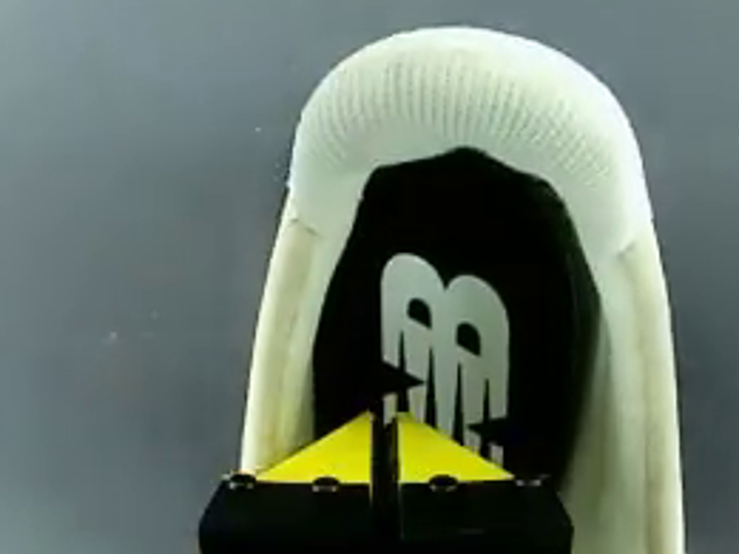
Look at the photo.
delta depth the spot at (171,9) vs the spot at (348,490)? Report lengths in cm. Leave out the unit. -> 11.4
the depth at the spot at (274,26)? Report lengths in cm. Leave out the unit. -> 19.1
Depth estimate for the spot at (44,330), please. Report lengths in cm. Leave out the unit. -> 20.2
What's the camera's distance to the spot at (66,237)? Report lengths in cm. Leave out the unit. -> 20.1
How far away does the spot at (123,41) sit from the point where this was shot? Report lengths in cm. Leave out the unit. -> 20.0
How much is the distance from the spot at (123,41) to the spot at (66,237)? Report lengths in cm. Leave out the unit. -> 7.6
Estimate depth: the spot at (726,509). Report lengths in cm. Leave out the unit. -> 16.4
